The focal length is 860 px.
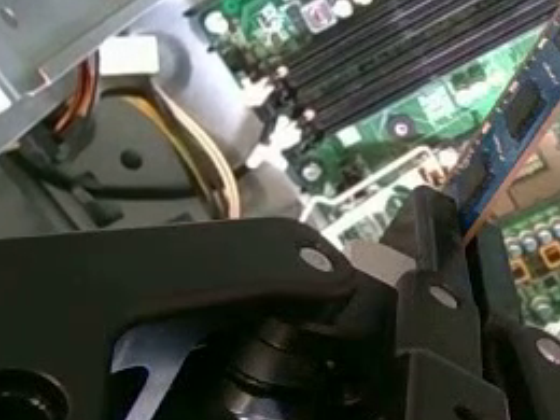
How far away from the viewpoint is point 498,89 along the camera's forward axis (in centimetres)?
34.4

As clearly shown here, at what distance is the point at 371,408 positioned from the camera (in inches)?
4.19

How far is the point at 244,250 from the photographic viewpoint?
106 millimetres

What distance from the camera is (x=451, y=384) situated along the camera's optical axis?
0.093 metres

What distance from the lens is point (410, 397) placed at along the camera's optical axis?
0.089m

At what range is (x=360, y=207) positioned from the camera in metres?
0.354

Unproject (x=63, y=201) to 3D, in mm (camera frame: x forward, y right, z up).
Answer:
(408, -97, 3)

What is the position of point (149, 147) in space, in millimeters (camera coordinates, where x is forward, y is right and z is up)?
(389, -56, 27)

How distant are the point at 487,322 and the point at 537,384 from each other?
0.75 inches

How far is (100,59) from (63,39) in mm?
72

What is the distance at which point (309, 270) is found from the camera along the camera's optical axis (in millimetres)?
109

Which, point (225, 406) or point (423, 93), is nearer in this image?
point (225, 406)

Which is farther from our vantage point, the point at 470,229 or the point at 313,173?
the point at 313,173

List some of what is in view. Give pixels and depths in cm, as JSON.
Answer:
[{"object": "ram", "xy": [554, 78], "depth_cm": 14.5}]

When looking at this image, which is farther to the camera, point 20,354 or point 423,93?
point 423,93

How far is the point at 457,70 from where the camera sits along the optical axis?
34.3cm

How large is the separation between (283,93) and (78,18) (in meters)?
0.097
